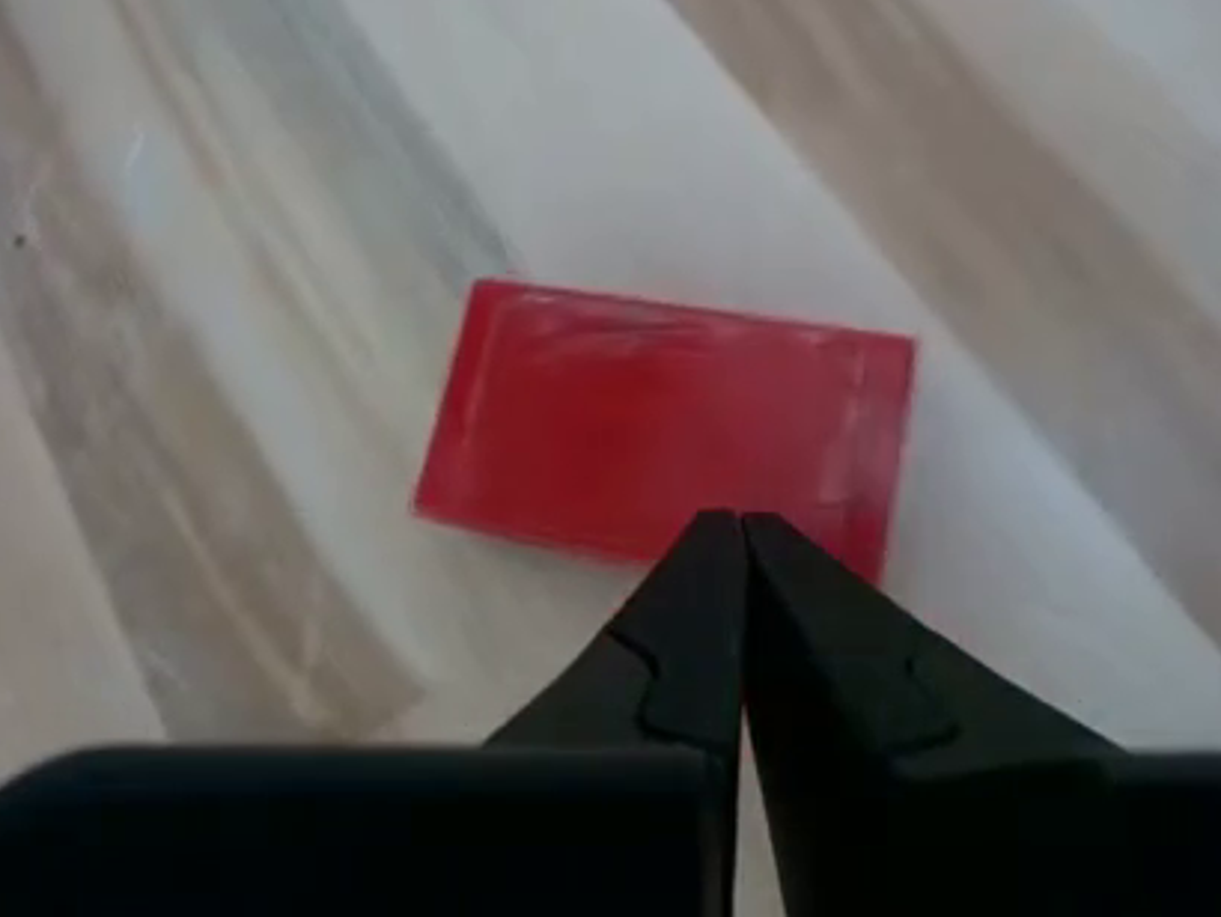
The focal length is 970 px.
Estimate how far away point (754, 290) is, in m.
0.144
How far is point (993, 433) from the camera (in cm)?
13.0
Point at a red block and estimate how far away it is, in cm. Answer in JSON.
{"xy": [638, 412], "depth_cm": 12.7}
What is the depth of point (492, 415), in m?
0.133
